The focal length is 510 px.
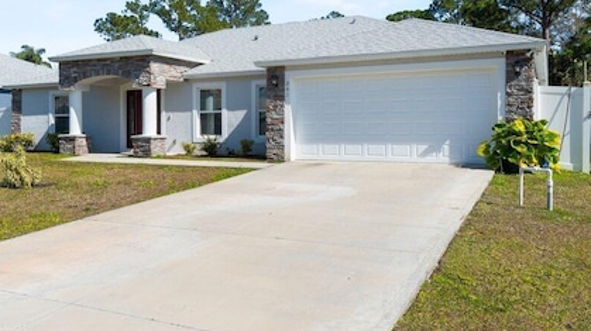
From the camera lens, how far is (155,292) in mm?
4356

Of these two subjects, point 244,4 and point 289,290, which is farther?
point 244,4

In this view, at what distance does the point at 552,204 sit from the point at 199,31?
35592 millimetres

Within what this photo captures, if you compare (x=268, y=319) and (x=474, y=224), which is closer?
(x=268, y=319)

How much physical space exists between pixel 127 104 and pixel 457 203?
14.5m

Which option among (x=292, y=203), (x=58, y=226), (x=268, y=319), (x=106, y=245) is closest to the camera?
(x=268, y=319)

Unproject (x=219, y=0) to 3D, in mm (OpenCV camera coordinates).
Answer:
(-7606, -16436, 50006)

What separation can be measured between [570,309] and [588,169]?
942cm

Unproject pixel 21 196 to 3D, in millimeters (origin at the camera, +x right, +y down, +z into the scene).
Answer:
(-5218, 597, 9476)

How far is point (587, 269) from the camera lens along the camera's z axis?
5.36m

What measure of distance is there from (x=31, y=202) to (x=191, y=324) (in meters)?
6.60

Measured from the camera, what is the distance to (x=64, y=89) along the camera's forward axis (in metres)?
18.0

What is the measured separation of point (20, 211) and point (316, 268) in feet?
18.4

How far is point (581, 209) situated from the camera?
827cm

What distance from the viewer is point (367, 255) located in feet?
18.0

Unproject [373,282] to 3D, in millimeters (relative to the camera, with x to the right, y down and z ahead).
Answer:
(674, 1028, 4675)

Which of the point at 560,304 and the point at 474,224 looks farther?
the point at 474,224

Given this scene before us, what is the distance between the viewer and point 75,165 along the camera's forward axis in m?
14.3

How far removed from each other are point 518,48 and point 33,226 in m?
10.8

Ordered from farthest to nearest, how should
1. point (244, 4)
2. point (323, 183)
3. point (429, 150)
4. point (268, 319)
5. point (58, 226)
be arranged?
point (244, 4) > point (429, 150) > point (323, 183) > point (58, 226) > point (268, 319)

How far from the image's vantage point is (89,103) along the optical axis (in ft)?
63.0

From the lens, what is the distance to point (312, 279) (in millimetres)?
4751

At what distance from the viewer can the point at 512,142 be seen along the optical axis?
8.54 m
